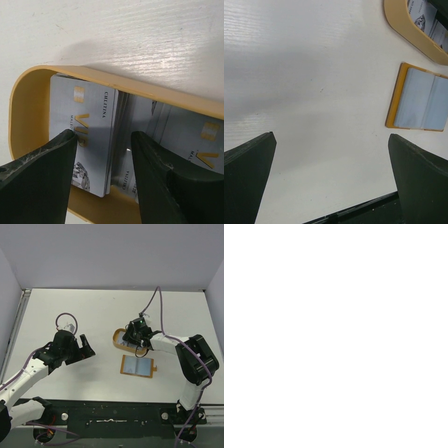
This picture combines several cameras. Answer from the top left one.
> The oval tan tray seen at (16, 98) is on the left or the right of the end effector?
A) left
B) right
A
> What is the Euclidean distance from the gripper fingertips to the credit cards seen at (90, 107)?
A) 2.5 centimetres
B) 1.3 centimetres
A
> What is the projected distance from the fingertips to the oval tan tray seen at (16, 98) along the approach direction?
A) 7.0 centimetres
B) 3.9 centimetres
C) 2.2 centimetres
C
